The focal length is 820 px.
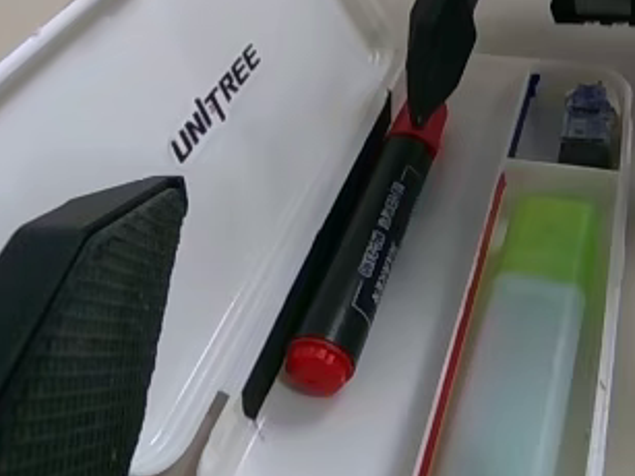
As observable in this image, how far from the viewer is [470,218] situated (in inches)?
9.99

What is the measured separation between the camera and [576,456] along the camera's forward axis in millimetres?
188

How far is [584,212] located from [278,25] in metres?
0.11

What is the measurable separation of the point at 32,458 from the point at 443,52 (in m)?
0.21

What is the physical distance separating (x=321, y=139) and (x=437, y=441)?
110 millimetres

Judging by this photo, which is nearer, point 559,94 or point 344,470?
point 344,470

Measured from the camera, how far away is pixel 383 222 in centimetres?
24.0

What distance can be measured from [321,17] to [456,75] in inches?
2.13

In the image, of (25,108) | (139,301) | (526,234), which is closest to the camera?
(139,301)

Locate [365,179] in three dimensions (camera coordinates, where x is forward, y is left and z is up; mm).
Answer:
(263, -16, 19)

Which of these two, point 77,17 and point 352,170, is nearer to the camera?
point 77,17

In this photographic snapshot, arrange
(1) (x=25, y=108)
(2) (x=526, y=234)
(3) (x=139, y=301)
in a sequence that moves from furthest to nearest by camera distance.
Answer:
(2) (x=526, y=234)
(1) (x=25, y=108)
(3) (x=139, y=301)

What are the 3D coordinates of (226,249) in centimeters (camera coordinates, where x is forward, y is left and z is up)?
(22.3, 2.4, -0.3)

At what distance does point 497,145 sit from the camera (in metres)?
0.28

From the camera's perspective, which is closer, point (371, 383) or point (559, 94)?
point (371, 383)

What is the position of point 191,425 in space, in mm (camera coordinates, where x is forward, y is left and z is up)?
(195, 28, -42)

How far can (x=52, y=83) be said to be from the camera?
0.611 ft

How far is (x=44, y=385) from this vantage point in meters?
0.07

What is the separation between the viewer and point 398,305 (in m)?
0.23

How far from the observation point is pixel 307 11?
0.27 meters

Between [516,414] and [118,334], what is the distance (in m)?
0.13

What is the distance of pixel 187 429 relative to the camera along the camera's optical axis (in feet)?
0.64

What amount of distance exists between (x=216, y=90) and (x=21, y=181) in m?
0.07
